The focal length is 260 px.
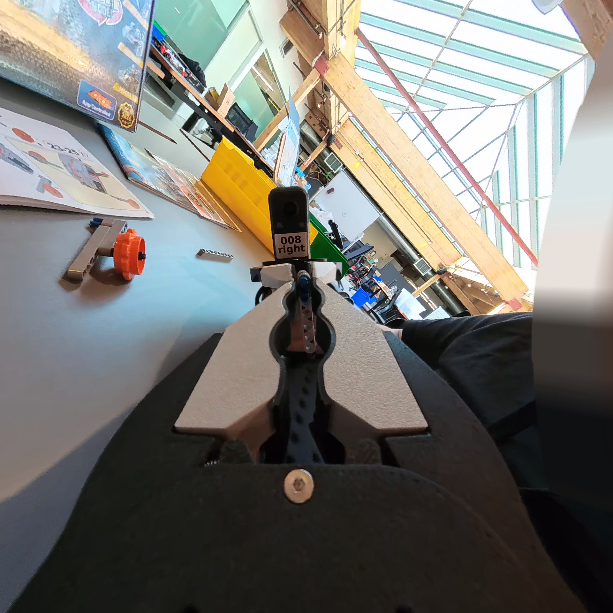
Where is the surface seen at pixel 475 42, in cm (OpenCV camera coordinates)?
(297.2, -463.6, 451.2)

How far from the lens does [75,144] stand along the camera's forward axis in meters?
0.283

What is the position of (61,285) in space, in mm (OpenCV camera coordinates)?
(-156, -13, 164)

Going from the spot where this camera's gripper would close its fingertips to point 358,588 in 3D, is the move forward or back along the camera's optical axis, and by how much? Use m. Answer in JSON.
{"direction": "back", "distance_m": 0.114}

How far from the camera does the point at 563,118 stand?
14.295ft

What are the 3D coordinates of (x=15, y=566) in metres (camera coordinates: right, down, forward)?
(-0.097, 0.087, 0.086)

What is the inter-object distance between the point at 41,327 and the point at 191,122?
355.3 cm

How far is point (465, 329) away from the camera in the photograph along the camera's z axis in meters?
0.383

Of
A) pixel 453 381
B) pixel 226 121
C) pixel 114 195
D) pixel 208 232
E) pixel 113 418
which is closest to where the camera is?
pixel 113 418

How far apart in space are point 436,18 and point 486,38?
931 mm

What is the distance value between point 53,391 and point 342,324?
143mm

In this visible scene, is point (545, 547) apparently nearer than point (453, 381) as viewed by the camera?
Yes

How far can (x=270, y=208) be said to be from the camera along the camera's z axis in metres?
0.292

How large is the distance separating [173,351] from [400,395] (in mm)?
179

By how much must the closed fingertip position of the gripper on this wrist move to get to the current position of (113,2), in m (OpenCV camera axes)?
(-0.215, -0.324, 0.134)

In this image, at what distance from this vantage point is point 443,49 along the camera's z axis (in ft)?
16.264

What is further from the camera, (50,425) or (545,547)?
(545,547)

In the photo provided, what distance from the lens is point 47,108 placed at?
296 millimetres

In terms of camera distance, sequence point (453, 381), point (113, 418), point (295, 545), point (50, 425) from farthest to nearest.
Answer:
point (453, 381) > point (113, 418) > point (50, 425) > point (295, 545)

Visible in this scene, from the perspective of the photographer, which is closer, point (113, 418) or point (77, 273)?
point (113, 418)

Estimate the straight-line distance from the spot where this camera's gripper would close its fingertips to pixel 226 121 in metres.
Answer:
3.327

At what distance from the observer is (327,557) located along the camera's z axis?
4.1cm

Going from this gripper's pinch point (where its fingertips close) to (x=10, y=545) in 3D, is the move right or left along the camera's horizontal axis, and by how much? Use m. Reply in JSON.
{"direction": "left", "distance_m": 0.100}

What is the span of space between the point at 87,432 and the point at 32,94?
401mm

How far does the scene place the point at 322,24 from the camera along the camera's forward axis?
470.7 centimetres

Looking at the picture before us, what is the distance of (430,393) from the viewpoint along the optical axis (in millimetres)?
72

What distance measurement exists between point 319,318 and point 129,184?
35.0 cm
